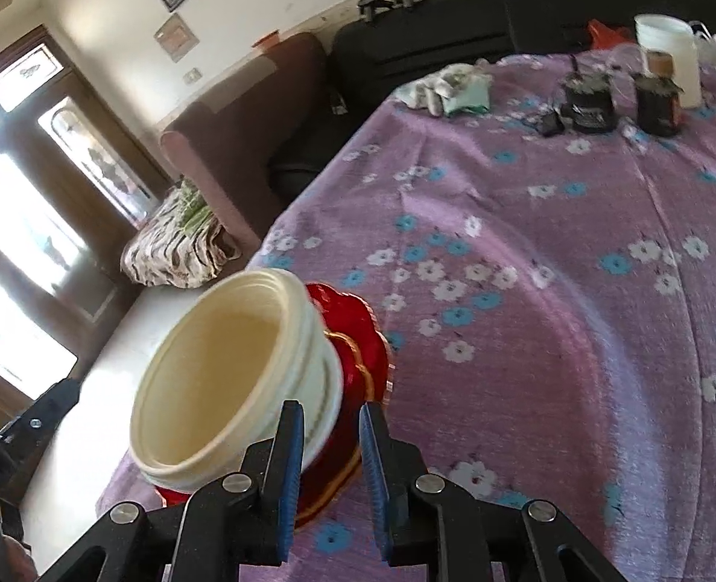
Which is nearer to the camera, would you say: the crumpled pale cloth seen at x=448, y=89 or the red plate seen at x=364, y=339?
The red plate.
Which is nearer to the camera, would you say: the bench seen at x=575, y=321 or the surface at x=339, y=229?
The bench seen at x=575, y=321.
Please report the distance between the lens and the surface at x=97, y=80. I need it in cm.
I'd estimate 225.6 cm.
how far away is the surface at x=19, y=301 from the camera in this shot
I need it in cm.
About 187.4 cm.
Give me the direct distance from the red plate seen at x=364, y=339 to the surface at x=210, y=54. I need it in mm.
Estimated: 2437 mm.
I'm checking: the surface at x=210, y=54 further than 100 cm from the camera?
Yes.
